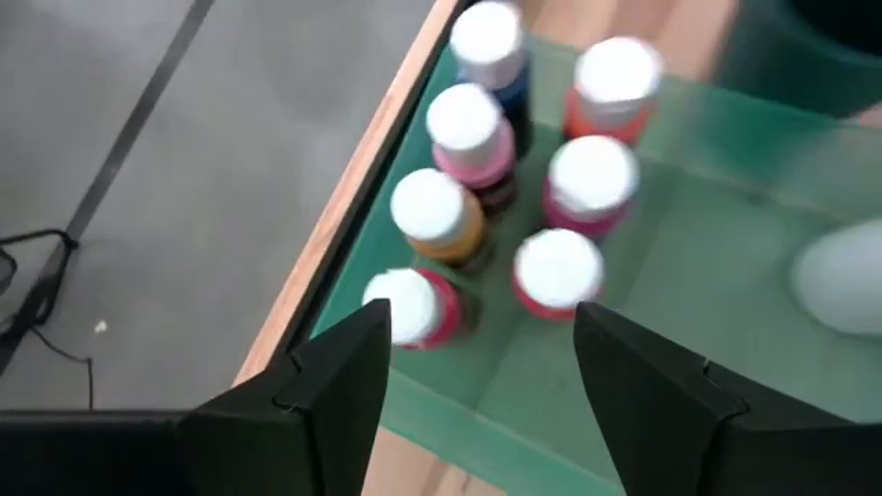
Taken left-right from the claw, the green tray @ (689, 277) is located 11.9 cm to the right.
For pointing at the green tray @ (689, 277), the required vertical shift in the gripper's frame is down.
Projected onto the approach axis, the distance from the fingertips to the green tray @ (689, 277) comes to 12.0 cm.
